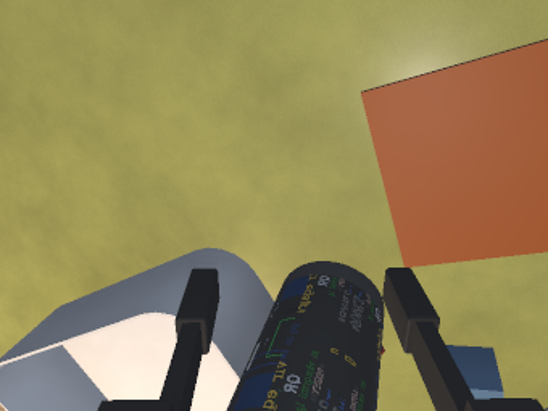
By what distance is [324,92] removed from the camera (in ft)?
0.691

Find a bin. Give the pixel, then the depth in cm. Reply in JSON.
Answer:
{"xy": [131, 357], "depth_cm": 35.0}

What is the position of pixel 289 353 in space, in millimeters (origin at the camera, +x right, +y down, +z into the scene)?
(7, 68, 190)

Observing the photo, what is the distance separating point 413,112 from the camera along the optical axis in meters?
0.198

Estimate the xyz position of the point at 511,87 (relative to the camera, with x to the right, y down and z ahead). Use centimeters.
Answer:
(10.6, -5.2, 18.2)

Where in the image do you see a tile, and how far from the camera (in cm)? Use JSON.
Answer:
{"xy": [505, 152], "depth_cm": 19.4}

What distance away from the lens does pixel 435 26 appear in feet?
0.603

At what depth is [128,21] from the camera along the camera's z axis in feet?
0.736

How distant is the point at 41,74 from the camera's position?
256 millimetres

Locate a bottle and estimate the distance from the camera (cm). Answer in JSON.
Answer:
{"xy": [307, 386], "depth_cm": 17.3}

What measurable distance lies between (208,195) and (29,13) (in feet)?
0.486

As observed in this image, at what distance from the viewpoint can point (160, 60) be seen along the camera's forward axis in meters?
0.229

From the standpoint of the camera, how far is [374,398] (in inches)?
7.63

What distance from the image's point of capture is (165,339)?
327 millimetres
